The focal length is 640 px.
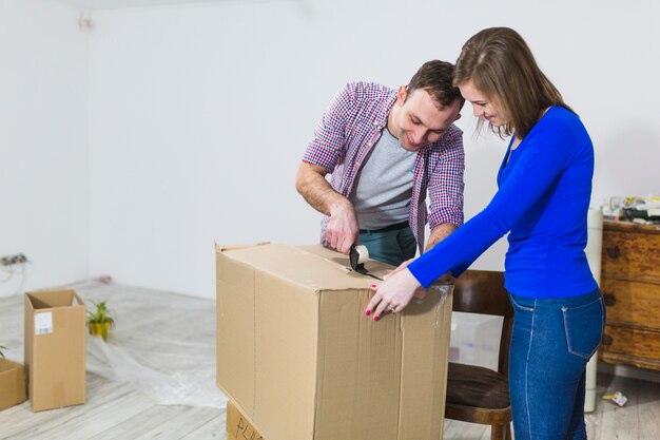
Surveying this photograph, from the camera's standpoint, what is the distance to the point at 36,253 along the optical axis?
4.46 m

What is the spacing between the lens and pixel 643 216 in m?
2.65

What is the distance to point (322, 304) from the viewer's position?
1.11m

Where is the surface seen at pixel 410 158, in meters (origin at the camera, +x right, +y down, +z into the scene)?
(0.23, -0.17, 1.81)

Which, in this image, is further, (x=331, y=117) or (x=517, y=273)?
(x=331, y=117)

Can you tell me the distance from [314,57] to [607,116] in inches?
66.0

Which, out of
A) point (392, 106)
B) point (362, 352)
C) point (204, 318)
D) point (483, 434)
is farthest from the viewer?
point (204, 318)

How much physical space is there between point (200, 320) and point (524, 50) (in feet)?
9.92

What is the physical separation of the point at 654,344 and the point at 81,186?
393 centimetres

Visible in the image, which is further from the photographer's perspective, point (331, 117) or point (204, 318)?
point (204, 318)

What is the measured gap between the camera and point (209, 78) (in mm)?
4230

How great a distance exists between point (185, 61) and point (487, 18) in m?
2.06

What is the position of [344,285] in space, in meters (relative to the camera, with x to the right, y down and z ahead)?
(0.03, 0.12, 1.17)

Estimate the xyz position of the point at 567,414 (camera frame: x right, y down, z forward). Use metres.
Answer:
(0.46, 0.38, 1.26)

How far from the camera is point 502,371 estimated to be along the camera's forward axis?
1825 mm

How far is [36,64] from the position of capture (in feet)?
14.2

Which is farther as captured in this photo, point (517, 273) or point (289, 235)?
point (289, 235)

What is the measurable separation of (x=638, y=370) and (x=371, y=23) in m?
2.26

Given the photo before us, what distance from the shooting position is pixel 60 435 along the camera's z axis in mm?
2332

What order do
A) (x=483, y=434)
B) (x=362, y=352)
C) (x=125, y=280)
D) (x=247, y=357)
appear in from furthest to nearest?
(x=125, y=280), (x=483, y=434), (x=247, y=357), (x=362, y=352)

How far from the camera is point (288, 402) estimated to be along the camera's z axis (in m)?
1.23

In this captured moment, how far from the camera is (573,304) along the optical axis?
1.21 meters

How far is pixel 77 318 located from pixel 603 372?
8.03 ft
